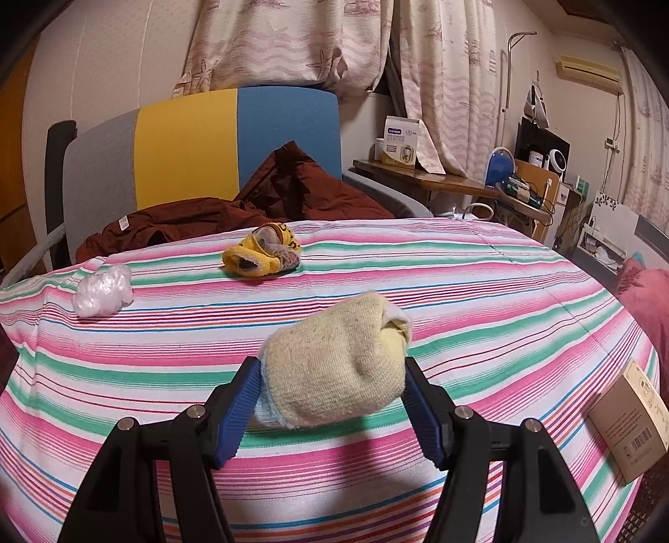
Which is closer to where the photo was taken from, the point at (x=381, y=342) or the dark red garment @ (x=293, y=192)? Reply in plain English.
The nearer one is the point at (x=381, y=342).
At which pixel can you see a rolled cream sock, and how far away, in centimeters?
(x=335, y=368), 10 centimeters
